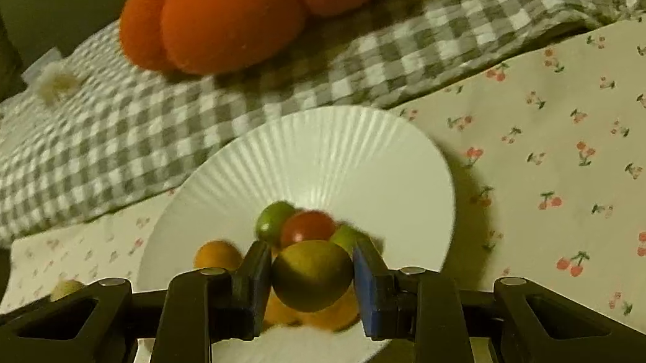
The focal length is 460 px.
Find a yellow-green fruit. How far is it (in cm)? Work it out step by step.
Location: (310, 272)
Endpoints: (303, 242), (321, 309)
Size in pixels = sqrt((321 - 303)**2 + (309 - 242)**2) = 69 px
Real size ~ 2.0 cm
Depth = focal length * real size / size in pixels = 460 * 2.0 / 69 = 13.3 cm
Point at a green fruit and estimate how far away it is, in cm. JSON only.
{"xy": [276, 214], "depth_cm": 30.0}
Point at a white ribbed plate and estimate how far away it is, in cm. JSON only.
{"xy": [366, 166], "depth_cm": 30.0}
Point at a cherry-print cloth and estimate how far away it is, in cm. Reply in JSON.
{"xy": [630, 166], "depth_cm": 22.5}
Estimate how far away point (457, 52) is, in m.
0.336
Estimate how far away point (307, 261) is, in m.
0.124
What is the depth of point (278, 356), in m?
0.227
